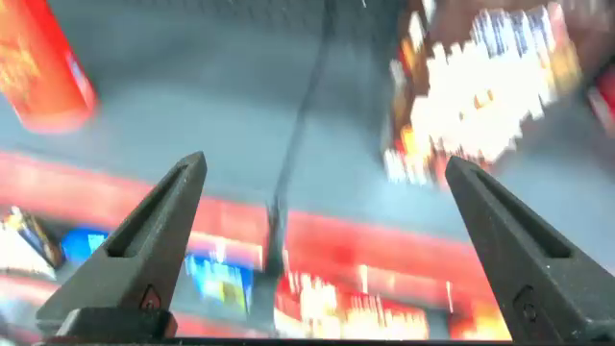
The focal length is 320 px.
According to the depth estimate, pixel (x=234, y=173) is 0.29 metres from the camera.
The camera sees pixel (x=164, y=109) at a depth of 0.33 metres.
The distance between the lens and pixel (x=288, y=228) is 0.27 metres.
